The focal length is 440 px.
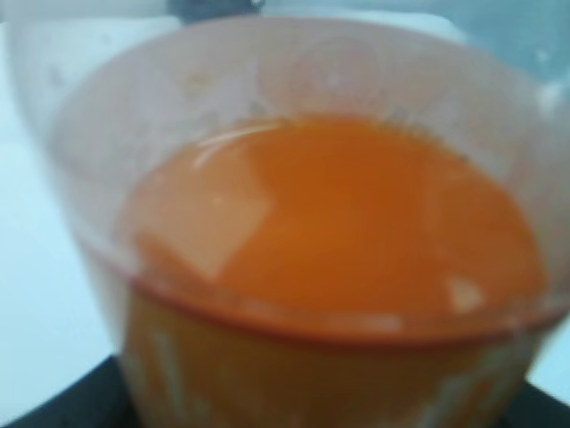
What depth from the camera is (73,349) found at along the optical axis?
0.631 feet

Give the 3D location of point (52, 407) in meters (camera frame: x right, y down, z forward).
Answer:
(-0.038, 0.034, 0.072)

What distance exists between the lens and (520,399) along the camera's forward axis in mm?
74

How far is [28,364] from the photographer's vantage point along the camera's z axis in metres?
0.188

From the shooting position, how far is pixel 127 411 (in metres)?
0.073

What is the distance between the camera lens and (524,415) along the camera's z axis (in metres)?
0.068

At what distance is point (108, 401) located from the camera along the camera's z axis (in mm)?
73

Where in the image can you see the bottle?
[329, 251]

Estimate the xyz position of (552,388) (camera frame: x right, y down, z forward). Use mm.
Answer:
(106, 74, 174)

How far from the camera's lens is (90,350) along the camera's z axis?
0.192 meters

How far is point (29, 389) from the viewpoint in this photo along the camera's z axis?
7.09 inches
